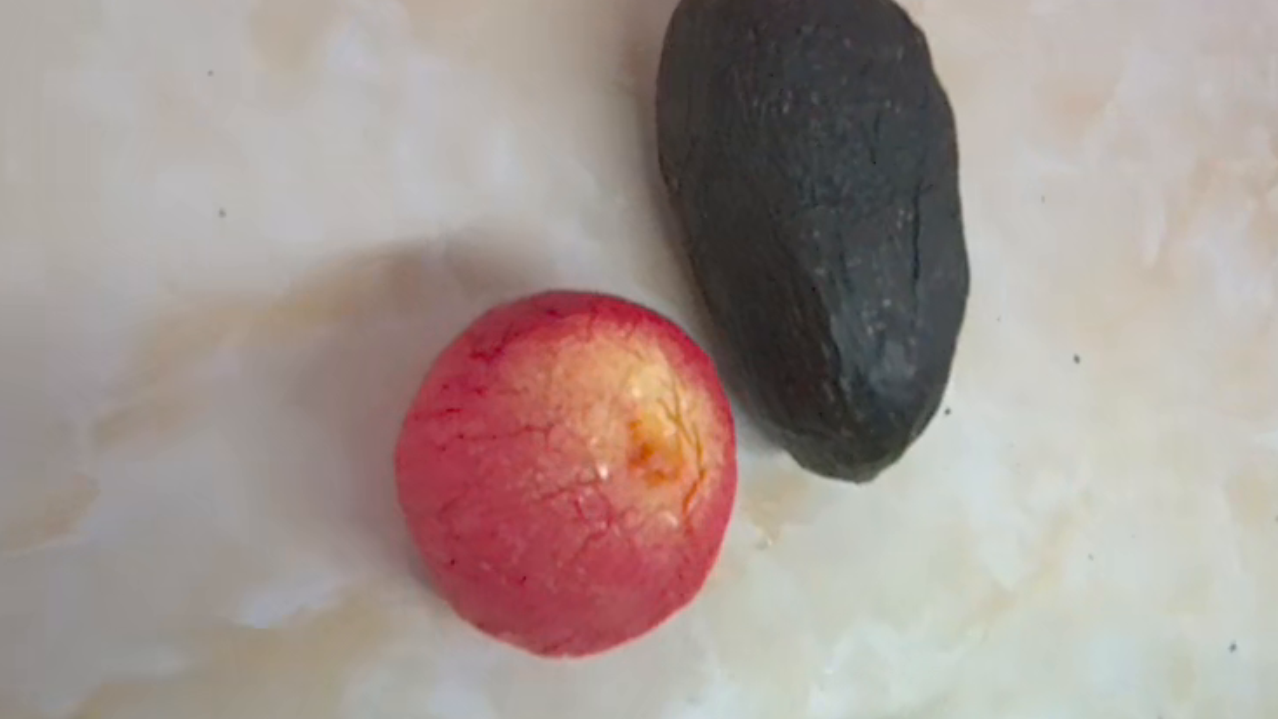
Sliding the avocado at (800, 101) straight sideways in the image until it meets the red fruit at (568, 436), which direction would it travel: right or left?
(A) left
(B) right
A
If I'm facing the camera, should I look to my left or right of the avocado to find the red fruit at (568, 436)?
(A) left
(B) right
B
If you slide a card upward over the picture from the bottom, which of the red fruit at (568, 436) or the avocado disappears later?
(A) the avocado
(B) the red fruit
A
